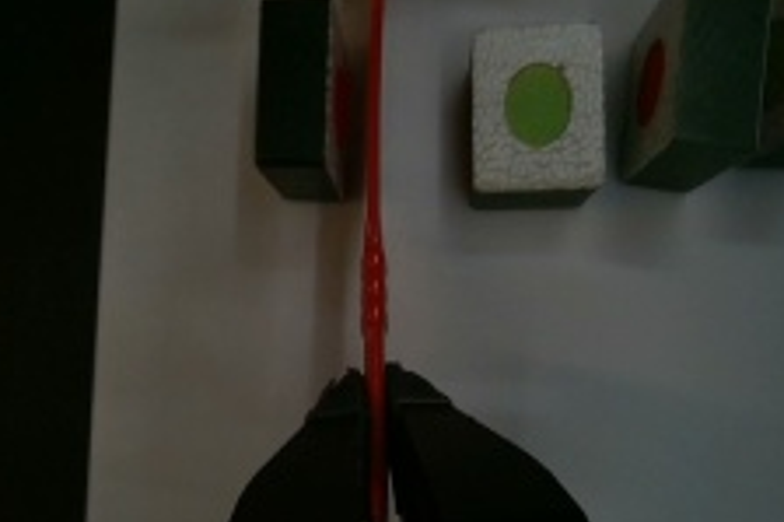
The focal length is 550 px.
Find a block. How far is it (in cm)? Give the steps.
Pixel: (537, 110)
Edges: (474, 117), (603, 117)
Apparent size = 603 - 474 = 129 px
Physical size ≈ 3.0 cm
Distance = focal length * physical size / apparent size = 550 * 3.0 / 129 = 12.8 cm
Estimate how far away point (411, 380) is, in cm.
12.4
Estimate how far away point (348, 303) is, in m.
0.158
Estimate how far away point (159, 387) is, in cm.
16.3
